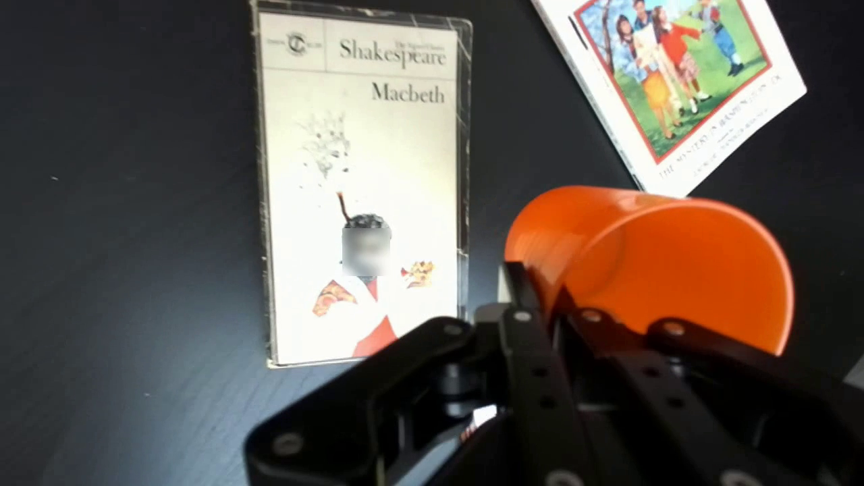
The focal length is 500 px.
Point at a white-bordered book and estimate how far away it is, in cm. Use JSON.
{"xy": [692, 84], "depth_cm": 31.6}
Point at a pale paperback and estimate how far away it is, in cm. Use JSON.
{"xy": [365, 183], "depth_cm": 25.3}
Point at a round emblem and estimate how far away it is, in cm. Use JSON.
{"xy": [297, 44], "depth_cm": 23.4}
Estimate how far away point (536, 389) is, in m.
0.092
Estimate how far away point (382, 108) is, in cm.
25.0
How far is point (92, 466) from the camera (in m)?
0.245
